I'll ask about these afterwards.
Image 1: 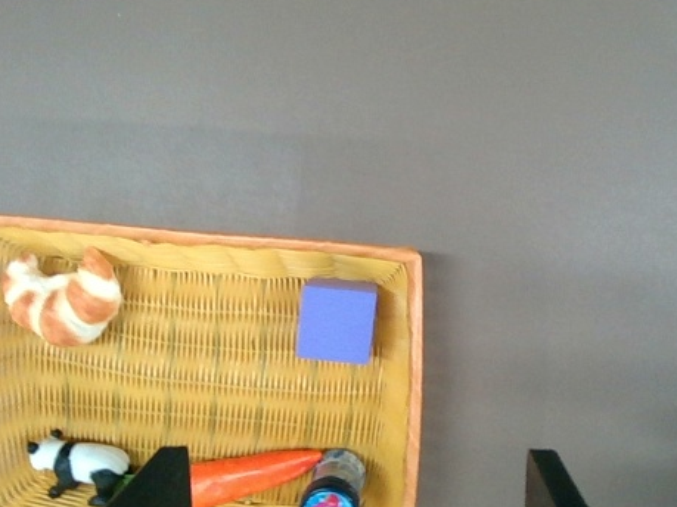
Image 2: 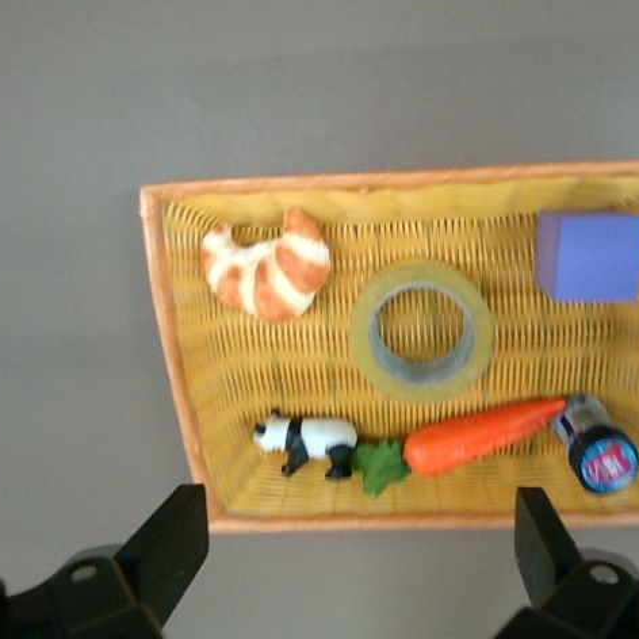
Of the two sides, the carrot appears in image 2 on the right.
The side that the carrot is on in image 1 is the left.
